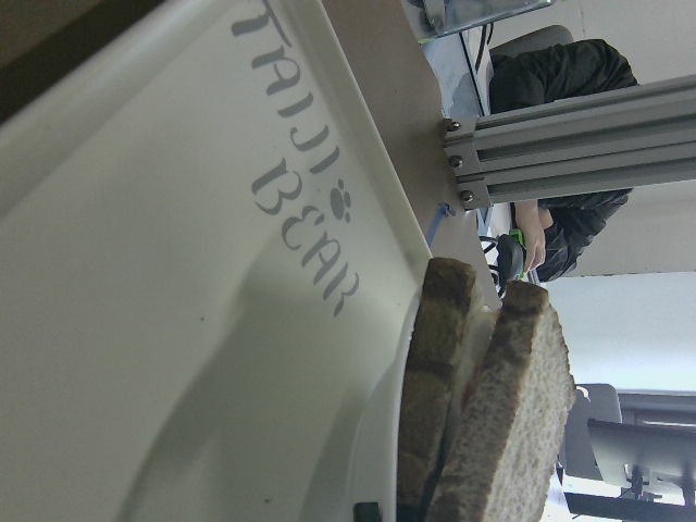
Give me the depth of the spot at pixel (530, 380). Close to 16.0 cm.
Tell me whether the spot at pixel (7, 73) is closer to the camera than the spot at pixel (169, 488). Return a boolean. true
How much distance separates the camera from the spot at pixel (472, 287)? It's roughly 17.6 cm from the lens.
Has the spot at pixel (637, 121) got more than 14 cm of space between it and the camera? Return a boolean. true
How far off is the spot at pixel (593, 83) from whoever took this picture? Its depth is about 110.4 cm.
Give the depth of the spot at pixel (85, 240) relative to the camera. 12.5 cm or so.
